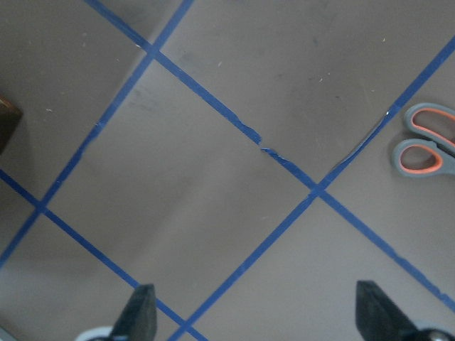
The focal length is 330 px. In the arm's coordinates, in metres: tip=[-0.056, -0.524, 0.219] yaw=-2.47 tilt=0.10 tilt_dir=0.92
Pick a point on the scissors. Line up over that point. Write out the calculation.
Scissors: at (444, 160)
Going straight down, the gripper lands at: (260, 197)
Gap right in the picture ≈ 0.189 m
Gap up in the picture ≈ 0.040 m
Picture right, in the arm's axes = (cos(yaw), sin(yaw)) = (cos(-2.47), sin(-2.47)) = (-0.783, -0.622)
Picture up, in the arm's axes = (-sin(yaw), cos(yaw)) = (0.622, -0.783)
Move = gap right · picture right + gap up · picture up = 0.189 · (-0.783, -0.622) + 0.040 · (0.622, -0.783) = (-0.123, -0.149) m
New position = tip + move = (-0.056, -0.524) + (-0.123, -0.149) = (-0.179, -0.673) m
Length of the move = √((-0.123)² + (-0.149)²) = 0.193 m
Lined up before the move (within 0.02 m)? 0.193 ≥ 0.02, so no
